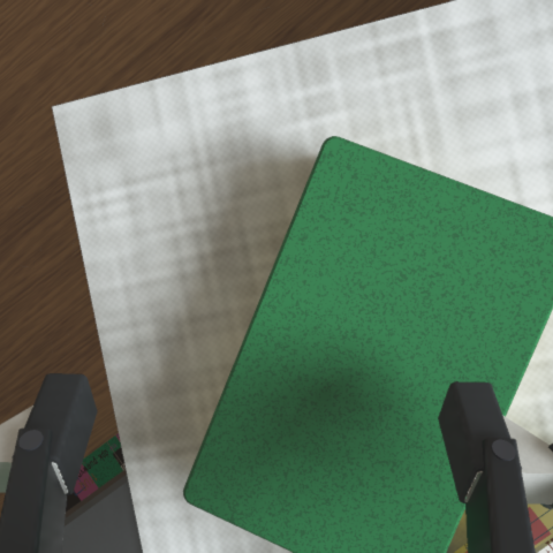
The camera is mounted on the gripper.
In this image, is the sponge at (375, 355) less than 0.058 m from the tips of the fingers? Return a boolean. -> True
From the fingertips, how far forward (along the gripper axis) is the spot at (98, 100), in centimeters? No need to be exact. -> About 10 cm.
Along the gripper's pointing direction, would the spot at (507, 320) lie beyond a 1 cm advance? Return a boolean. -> True
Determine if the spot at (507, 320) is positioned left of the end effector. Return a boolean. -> False
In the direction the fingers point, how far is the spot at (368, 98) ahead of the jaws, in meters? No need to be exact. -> About 0.09 m.
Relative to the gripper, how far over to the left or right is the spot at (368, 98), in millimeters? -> 30 mm right.
